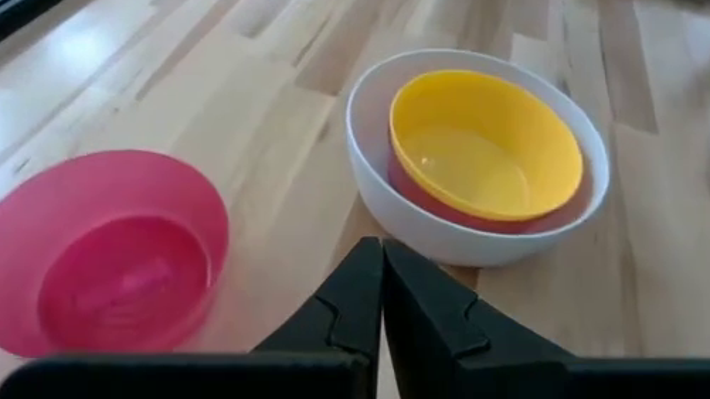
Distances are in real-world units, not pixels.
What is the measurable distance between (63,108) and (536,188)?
35.3cm

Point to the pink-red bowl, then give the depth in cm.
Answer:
(97, 261), 26.6 cm

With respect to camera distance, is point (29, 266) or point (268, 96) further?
point (268, 96)

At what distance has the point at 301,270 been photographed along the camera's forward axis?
28.3 centimetres

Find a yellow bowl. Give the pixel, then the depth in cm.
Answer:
(486, 140), 34.7 cm

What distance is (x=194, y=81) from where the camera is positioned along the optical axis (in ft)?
1.24

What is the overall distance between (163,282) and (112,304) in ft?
0.10

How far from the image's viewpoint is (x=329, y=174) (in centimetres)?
33.2

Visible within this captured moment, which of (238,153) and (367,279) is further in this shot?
(238,153)

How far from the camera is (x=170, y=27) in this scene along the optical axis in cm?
41.9

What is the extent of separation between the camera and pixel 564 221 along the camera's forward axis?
0.26 meters

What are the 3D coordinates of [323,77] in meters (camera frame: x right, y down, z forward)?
(-0.028, -0.107, 0.399)

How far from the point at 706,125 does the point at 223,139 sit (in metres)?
0.43

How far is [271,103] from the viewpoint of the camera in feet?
1.22

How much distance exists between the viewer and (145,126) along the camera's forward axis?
0.34 m

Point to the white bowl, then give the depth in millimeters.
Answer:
(479, 234), 238 millimeters

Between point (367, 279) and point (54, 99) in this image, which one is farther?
point (54, 99)

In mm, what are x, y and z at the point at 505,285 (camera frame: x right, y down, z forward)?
(95, 54, 295)

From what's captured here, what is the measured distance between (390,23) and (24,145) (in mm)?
340

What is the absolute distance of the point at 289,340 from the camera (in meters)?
0.06
